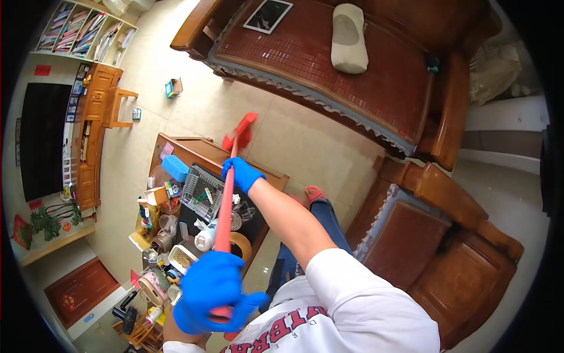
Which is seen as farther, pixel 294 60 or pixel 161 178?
pixel 161 178

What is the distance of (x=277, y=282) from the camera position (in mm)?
535

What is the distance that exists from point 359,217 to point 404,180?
40.4cm

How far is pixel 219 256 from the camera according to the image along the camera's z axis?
173mm

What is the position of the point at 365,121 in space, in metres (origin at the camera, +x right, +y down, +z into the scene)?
(0.376, -0.219, 0.697)

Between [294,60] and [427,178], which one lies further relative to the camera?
[294,60]

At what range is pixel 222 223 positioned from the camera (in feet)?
0.862

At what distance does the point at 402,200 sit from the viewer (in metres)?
0.697

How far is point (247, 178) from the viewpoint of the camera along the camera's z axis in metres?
0.454

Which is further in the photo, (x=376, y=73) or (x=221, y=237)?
(x=376, y=73)

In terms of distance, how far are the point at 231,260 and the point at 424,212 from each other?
3.094 ft

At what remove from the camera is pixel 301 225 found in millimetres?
316

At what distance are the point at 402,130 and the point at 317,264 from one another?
27.77 inches

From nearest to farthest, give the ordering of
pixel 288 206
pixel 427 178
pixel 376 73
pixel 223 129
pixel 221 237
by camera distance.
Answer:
pixel 221 237 < pixel 288 206 < pixel 427 178 < pixel 376 73 < pixel 223 129

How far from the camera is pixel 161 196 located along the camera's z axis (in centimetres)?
71.8

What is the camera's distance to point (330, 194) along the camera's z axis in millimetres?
1185

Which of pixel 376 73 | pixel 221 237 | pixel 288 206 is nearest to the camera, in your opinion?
pixel 221 237

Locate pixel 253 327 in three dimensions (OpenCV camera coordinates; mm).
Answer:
(-45, 285, 241)

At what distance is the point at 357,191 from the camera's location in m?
1.164

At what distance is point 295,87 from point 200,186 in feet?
1.920

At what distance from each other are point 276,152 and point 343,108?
0.590m

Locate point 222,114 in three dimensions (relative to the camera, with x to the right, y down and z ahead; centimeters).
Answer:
(-40.1, -42.0, 121.3)

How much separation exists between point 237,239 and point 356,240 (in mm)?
670
